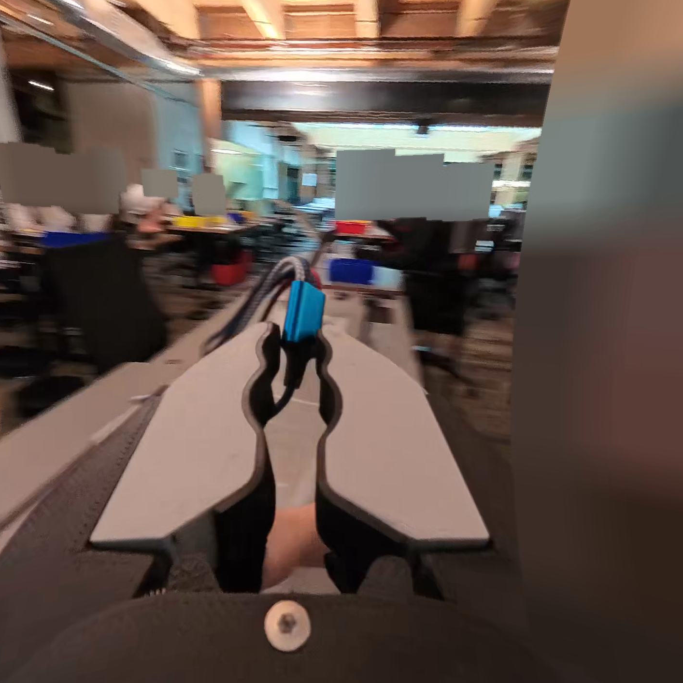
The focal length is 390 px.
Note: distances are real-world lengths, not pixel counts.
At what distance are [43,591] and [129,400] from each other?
0.85 m

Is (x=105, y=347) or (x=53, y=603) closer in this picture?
(x=53, y=603)

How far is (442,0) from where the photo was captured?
16.878 ft

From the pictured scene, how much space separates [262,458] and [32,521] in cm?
4.1

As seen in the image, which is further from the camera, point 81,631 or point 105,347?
point 105,347

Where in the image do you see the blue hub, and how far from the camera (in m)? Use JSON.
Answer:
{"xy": [305, 310], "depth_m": 0.129}

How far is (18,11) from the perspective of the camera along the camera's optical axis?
4058 millimetres

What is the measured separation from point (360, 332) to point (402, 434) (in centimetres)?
139.0

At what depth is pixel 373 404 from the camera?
0.09 metres

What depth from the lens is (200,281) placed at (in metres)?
4.37

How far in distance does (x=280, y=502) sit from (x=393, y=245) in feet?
6.58

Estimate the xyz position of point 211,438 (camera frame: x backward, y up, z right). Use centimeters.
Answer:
(-7.9, -2.1, -2.8)

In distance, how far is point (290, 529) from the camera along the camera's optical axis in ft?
0.95

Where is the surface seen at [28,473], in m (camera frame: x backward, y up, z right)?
(-0.547, -0.209, -0.491)

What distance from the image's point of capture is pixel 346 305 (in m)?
1.83

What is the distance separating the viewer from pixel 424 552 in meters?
0.06

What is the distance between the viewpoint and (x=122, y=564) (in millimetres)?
56
